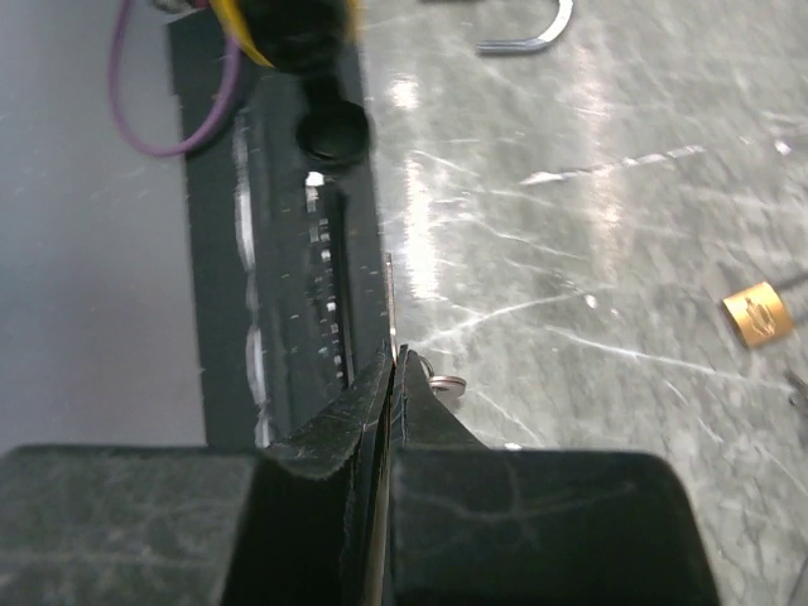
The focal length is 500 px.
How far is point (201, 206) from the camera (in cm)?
39.3
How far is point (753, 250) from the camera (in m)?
0.292
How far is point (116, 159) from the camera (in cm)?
42.1
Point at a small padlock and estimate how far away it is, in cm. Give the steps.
Location: (761, 318)
Edge pixels: (763, 283), (782, 337)
Size in the image = sqrt((782 - 763)^2 + (337 - 283)^2) = 57 px
Real size ≈ 3.2 cm
Depth = focal length * real size / size in the image = 500 * 3.2 / 57 = 28.1 cm
